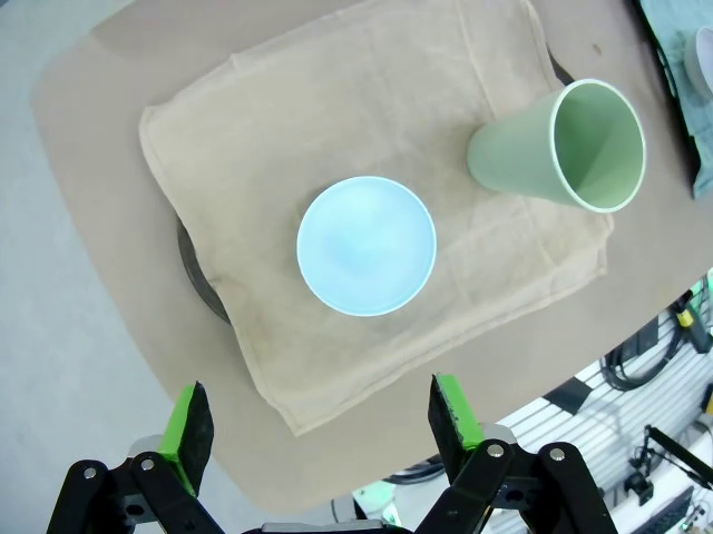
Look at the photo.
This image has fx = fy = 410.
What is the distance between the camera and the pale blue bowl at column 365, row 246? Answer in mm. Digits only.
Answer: 369
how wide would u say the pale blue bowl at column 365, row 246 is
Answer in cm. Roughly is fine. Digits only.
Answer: 12
